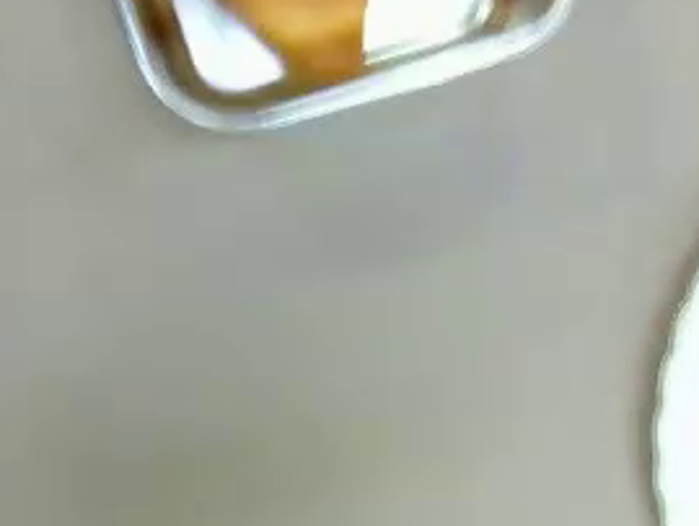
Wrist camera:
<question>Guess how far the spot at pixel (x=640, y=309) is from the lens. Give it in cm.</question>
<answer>Looks like 33.1 cm.</answer>
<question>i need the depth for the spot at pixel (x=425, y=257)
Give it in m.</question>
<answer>Estimated at 0.318 m.</answer>
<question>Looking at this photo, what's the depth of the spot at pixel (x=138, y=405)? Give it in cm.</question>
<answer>The depth is 31.0 cm.</answer>
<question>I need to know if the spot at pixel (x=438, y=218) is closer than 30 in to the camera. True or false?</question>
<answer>True</answer>
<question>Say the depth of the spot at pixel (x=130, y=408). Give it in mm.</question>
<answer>Estimated at 310 mm.</answer>
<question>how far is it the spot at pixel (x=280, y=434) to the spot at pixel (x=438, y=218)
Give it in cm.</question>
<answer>I'd say 9.1 cm.</answer>
